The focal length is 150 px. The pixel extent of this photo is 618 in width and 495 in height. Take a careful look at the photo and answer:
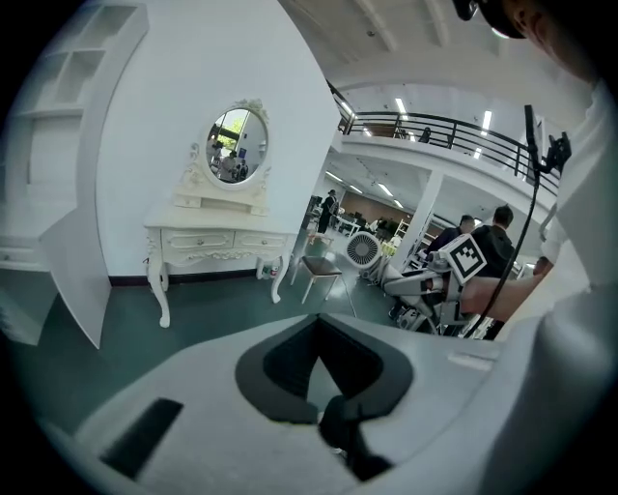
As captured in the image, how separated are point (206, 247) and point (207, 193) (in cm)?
45.1

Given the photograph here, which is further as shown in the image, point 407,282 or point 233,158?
point 233,158

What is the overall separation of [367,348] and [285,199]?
4.890 feet

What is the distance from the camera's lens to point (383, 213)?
557.0 cm

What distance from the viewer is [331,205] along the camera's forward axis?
4581mm

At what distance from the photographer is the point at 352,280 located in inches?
99.93

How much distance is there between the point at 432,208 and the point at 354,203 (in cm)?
376.3

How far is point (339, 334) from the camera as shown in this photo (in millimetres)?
80

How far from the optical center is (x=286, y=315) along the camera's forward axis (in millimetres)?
1283

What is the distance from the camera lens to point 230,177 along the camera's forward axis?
994 mm

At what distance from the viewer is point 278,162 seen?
1.170 m

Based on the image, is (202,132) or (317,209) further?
(317,209)

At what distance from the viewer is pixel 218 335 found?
847 millimetres

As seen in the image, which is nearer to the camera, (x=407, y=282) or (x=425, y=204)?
(x=407, y=282)

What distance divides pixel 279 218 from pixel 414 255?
2.650m

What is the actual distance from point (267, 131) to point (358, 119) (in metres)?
3.876

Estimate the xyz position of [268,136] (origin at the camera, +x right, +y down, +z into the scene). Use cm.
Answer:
(-34.1, -88.1, 98.2)

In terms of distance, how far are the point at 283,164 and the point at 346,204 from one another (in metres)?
4.881

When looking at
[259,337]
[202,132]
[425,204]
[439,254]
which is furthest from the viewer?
[425,204]

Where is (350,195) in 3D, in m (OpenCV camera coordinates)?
(1.553, -2.059, 5.603)

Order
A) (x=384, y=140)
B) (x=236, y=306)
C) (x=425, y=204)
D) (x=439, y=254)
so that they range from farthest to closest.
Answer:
1. (x=384, y=140)
2. (x=425, y=204)
3. (x=236, y=306)
4. (x=439, y=254)

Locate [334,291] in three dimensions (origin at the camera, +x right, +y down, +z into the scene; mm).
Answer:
(326, 634, 1995)

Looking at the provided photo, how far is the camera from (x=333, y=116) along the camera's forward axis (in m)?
1.273
